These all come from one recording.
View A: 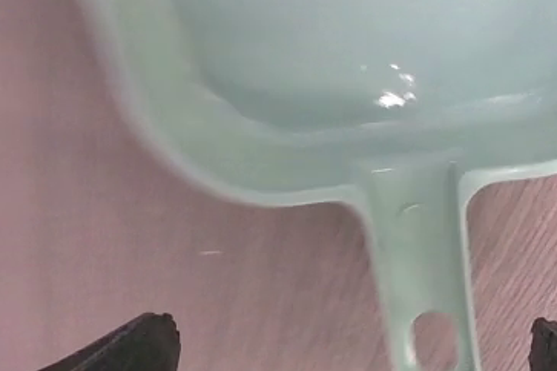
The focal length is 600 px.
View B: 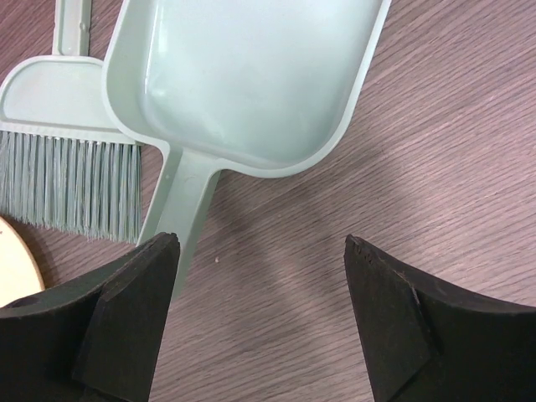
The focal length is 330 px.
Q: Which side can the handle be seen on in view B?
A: left
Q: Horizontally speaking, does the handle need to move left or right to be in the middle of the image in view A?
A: left
